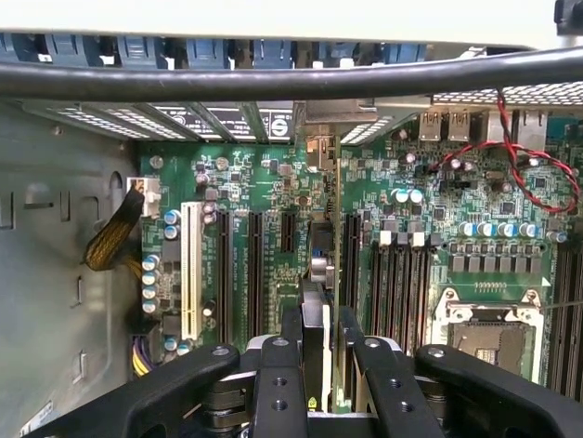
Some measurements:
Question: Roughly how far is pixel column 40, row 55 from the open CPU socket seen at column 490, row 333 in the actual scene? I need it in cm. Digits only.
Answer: 28.0

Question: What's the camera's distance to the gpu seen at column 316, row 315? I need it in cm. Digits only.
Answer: 13.6

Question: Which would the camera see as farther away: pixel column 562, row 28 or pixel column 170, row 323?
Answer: pixel column 170, row 323

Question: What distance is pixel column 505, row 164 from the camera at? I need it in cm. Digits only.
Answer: 23.7

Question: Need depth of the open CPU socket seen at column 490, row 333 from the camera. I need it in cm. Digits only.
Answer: 24.2

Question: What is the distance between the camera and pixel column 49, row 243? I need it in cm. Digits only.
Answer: 15.7

